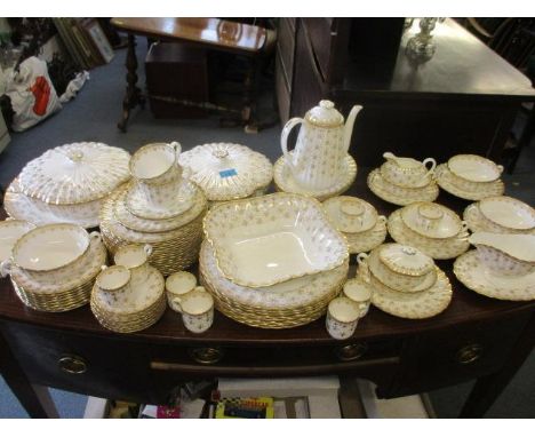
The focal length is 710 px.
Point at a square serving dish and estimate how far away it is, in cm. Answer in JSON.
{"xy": [273, 239], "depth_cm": 137.5}
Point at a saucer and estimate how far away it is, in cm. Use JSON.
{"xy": [412, 300], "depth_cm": 133.0}
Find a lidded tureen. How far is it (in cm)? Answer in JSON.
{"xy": [228, 171], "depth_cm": 148.1}
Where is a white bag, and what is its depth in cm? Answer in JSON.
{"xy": [31, 94], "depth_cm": 313.7}
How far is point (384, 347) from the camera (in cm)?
138.5
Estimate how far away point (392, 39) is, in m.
1.968
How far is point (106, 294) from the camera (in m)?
1.237
